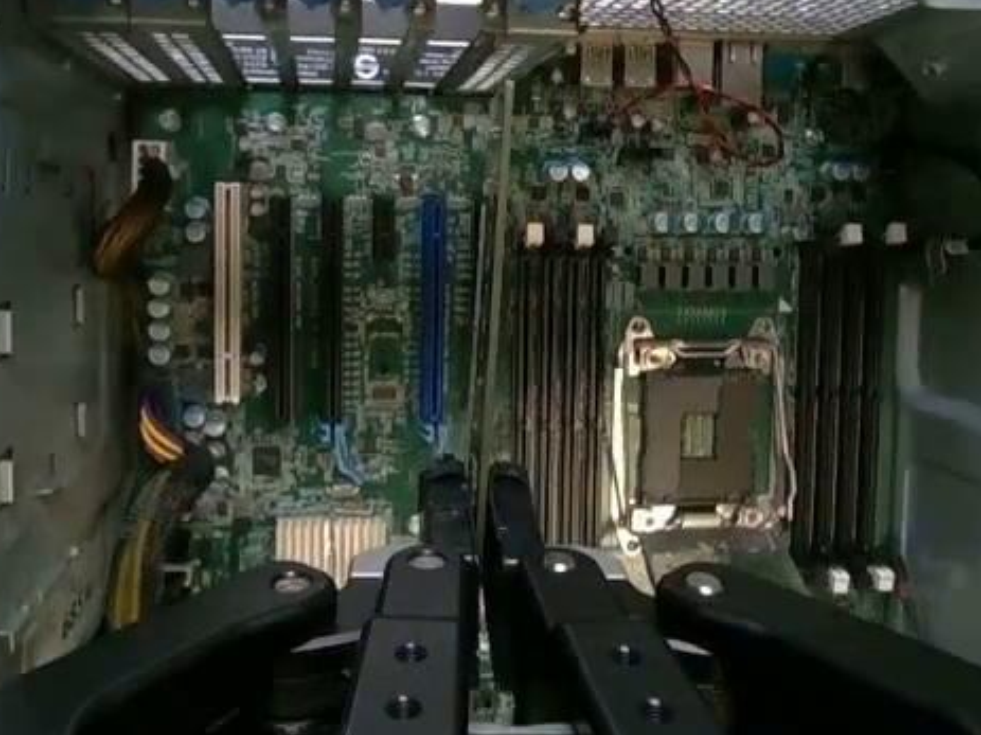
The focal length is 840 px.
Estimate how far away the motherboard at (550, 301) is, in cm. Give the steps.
Physical size ≈ 27.6 cm
Edge pixels: (140, 334), (799, 282)
Apparent size = √((799 - 140)² + (334 - 282)²) = 661 px
Distance from the camera = focal length × physical size / apparent size = 840 × 27.6 / 661 = 35.1 cm
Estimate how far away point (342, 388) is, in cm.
34.0
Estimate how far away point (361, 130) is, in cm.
33.6
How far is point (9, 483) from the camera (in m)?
0.211
